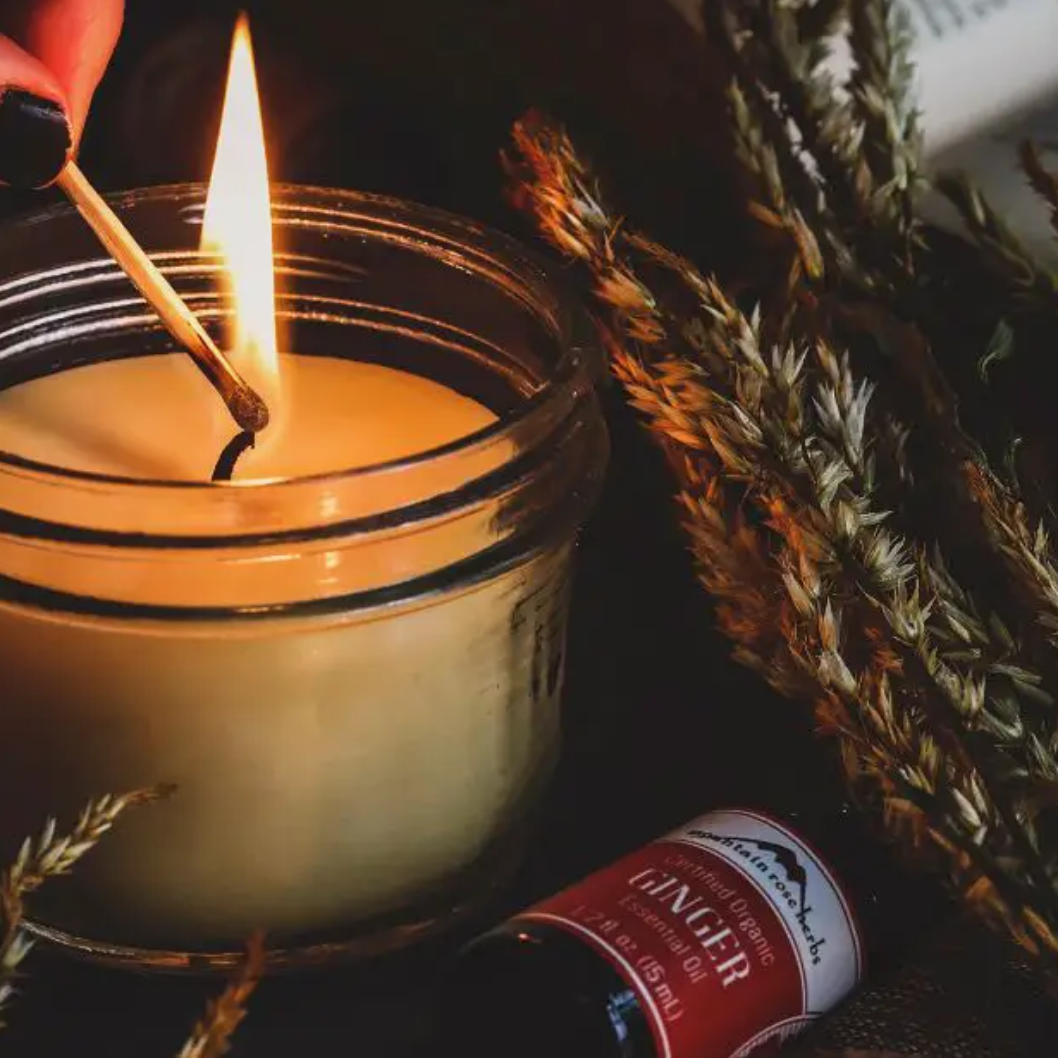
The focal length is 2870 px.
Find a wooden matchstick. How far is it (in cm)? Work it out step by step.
Position in the image: (167, 303)
Edge pixels: (66, 169), (262, 429)
Apparent size = sqrt((262 - 66)^2 + (429 - 169)^2) = 326 px
Real size ≈ 3.6 cm
Distance = focal length * real size / apparent size = 2870 * 3.6 / 326 = 31.7 cm
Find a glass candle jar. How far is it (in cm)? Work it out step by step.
Position in the image: (238, 589)
Edge pixels: (138, 196), (332, 959)
Apparent size = sqrt((332 - 138)^2 + (959 - 196)^2) = 787 px
Real size ≈ 8.7 cm
Distance = focal length * real size / apparent size = 2870 * 8.7 / 787 = 31.7 cm
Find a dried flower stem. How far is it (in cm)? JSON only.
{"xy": [814, 659], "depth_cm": 31.7}
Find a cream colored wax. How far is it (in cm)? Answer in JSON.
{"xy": [246, 699], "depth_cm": 30.5}
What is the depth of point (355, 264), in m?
0.360
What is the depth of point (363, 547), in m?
0.303
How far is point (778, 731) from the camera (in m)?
0.370
